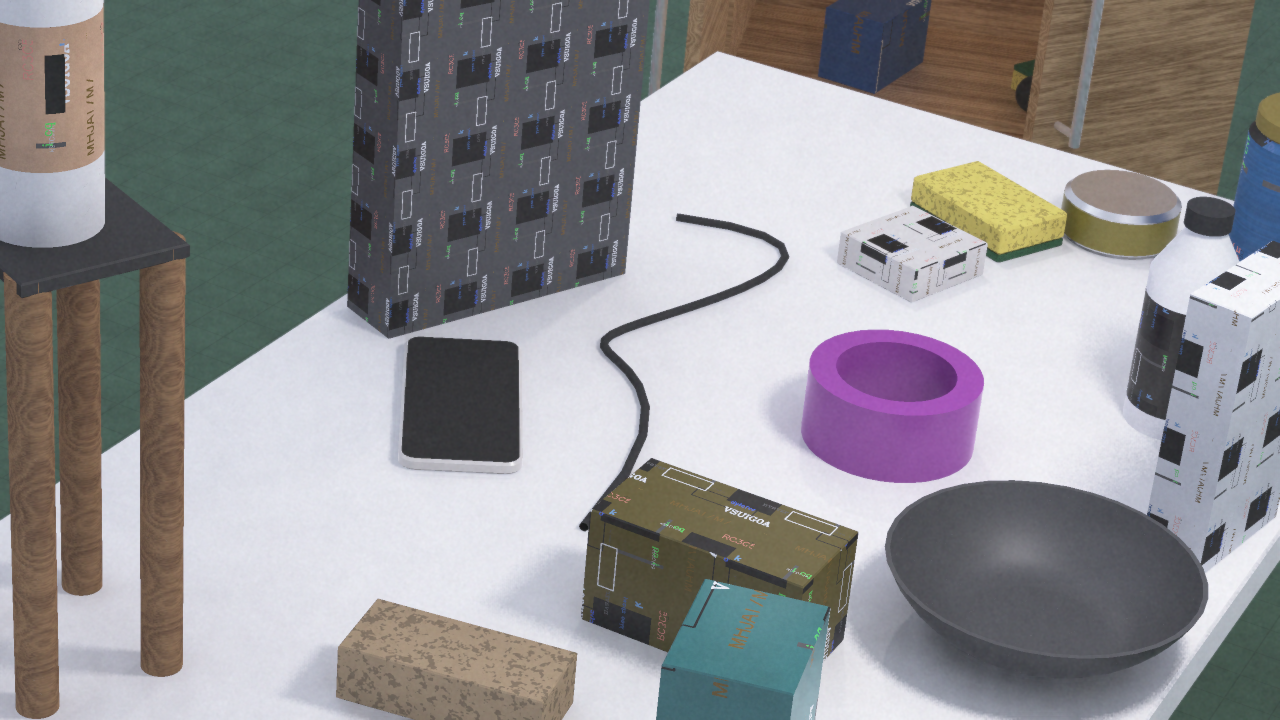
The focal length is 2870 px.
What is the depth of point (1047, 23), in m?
2.786
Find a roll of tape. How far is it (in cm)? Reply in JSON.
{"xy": [888, 428], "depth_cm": 174.7}
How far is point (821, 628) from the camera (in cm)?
139.2
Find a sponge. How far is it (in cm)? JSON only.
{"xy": [990, 209], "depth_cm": 205.7}
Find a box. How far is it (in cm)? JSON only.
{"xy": [911, 253], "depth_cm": 198.6}
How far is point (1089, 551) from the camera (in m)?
1.678
